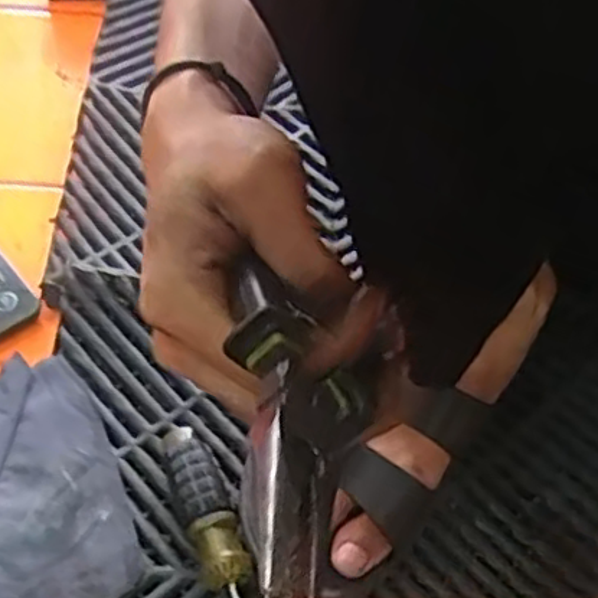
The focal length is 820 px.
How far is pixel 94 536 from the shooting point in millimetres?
467

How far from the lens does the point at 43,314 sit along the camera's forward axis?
0.567 meters

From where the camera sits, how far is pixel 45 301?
1.865 feet

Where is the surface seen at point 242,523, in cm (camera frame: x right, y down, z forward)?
(-3.3, 13.1, 45.9)

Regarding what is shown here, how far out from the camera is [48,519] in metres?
0.466

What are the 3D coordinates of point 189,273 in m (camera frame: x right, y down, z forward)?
(-0.034, -0.006, 0.262)

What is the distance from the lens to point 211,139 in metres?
0.299

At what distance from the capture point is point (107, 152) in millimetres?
657

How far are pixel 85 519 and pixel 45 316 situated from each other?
0.517 feet

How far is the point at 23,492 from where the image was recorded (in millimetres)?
474

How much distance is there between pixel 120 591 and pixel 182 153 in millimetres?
271

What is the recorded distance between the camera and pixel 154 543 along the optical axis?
478 mm

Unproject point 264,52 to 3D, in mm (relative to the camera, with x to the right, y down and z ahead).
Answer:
(-15, -103, 387)

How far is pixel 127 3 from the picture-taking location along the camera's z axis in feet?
2.461
